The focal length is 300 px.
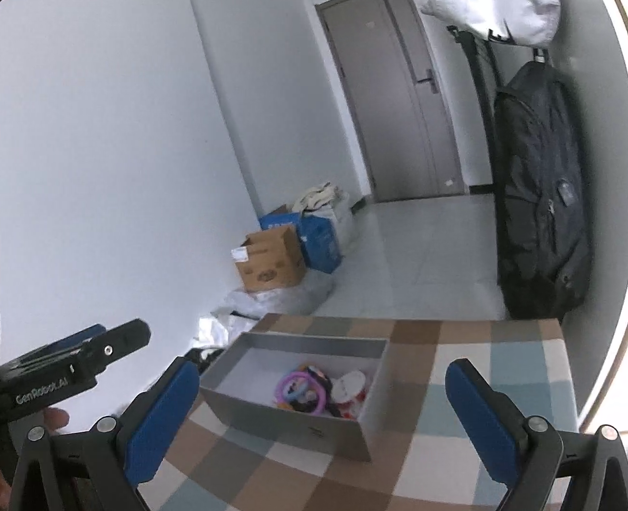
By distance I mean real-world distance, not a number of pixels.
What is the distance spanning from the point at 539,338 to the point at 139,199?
1.20 m

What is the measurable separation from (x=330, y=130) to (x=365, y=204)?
776mm

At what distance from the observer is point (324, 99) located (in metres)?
2.15

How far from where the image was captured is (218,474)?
21.7cm

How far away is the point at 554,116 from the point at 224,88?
1.48m

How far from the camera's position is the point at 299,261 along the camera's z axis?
51.36 inches

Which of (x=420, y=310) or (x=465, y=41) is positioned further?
(x=420, y=310)

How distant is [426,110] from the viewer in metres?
2.05

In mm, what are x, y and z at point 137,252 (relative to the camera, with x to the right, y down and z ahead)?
(-655, -21, 963)

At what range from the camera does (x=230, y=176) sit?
1.34 m

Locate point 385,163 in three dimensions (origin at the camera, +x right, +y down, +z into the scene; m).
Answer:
(0.616, -0.811, 2.447)

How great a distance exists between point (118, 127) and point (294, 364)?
109.1cm

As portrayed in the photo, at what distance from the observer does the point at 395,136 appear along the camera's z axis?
7.534ft

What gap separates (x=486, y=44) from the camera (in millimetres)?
905

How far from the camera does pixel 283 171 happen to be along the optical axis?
1.72 m

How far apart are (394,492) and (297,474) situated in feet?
0.28

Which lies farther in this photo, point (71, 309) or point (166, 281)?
point (166, 281)

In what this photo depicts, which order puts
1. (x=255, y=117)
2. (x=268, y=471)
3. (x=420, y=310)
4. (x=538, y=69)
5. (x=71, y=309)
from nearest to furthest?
(x=268, y=471) < (x=538, y=69) < (x=71, y=309) < (x=420, y=310) < (x=255, y=117)

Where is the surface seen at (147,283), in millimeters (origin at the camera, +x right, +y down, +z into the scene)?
(-630, 97, 990)

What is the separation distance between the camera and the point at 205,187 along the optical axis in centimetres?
122.3

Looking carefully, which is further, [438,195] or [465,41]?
[438,195]

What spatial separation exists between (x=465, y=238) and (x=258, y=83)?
148.5 cm

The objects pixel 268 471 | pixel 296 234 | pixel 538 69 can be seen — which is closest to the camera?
pixel 268 471
